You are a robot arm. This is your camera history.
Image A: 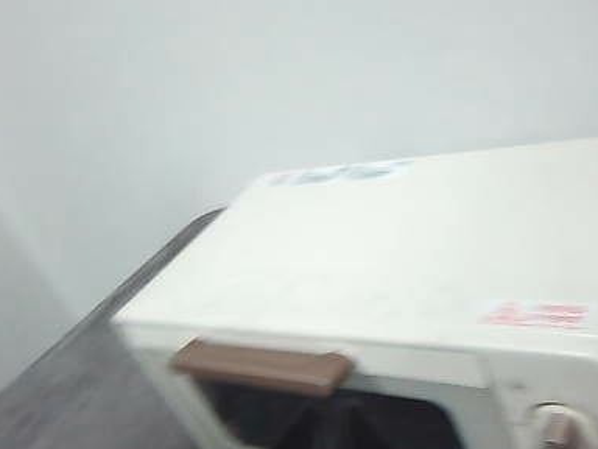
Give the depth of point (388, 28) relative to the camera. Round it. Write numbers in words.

Seventy-seven centimetres.

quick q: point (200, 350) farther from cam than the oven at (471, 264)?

Yes.

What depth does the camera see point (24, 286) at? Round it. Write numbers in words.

One hundred forty centimetres.

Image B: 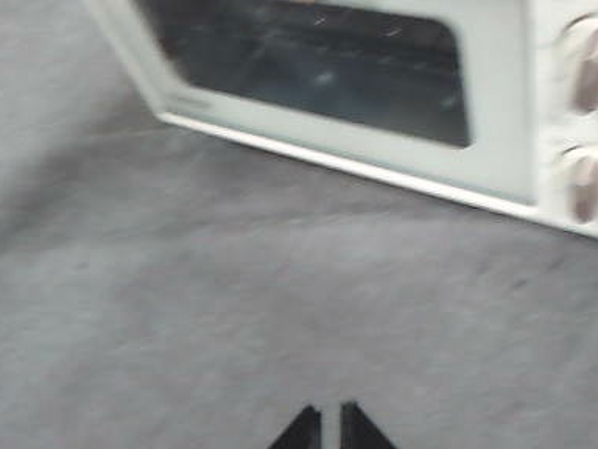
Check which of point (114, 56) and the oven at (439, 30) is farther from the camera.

Point (114, 56).

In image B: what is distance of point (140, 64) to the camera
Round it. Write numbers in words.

Fifty-three centimetres.

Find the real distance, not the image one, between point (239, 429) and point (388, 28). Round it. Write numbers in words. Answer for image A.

Forty-five centimetres.

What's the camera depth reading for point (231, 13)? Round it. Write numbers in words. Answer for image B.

Fifty-one centimetres.

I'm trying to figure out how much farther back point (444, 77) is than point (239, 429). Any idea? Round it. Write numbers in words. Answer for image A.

Twenty centimetres.

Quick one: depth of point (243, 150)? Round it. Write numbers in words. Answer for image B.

Fifty-four centimetres.

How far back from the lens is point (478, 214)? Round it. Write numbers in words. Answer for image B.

Forty-four centimetres.

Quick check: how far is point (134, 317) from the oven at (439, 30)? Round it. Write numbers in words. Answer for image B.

Twenty-seven centimetres.

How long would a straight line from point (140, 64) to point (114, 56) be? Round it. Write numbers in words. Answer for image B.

Fifteen centimetres.

